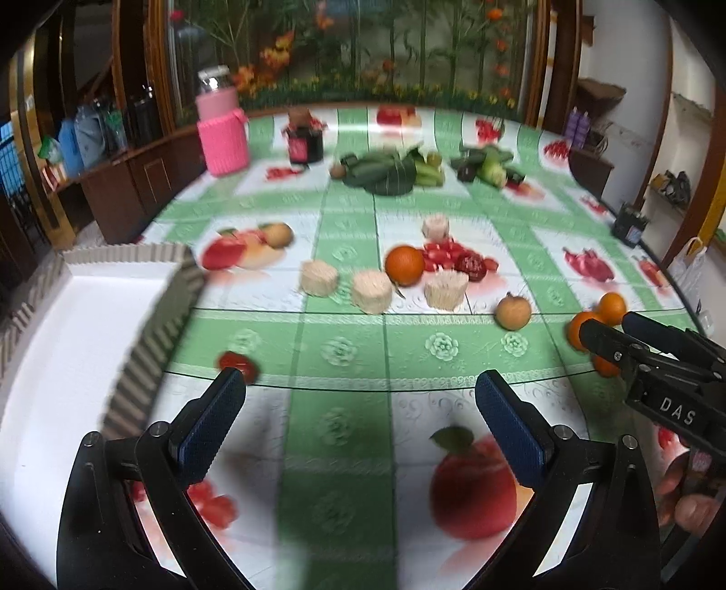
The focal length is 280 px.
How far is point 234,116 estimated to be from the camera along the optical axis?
0.332 metres

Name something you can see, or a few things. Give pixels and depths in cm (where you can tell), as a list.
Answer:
- white tray (82, 318)
- dark red fruit (472, 263): 21.6 cm
- dark jar (305, 136): 37.0 cm
- pink-sleeved jar (223, 132): 33.7 cm
- brown longan (513, 310): 17.5 cm
- red date (238, 363)

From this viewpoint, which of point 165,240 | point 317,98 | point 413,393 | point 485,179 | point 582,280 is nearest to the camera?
point 413,393

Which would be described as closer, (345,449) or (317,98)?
(345,449)

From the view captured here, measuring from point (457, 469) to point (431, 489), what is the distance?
0.018 meters

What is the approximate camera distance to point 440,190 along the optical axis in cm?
34.5

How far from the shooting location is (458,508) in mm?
106

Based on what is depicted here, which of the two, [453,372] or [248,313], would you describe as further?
[248,313]

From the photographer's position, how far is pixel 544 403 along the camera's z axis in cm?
14.5

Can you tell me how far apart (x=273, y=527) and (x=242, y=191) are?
376 millimetres

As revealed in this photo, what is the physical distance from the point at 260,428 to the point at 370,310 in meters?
0.107

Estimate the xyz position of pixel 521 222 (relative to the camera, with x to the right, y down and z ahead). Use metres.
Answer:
(0.202, -0.093, 0.301)

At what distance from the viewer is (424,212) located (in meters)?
0.300

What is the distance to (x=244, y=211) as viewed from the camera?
0.992 feet

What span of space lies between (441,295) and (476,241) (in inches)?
4.24

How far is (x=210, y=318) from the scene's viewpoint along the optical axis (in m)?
0.192

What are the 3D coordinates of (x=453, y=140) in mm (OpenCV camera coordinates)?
(189, -316, 482)

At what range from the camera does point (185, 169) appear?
42.66 inches
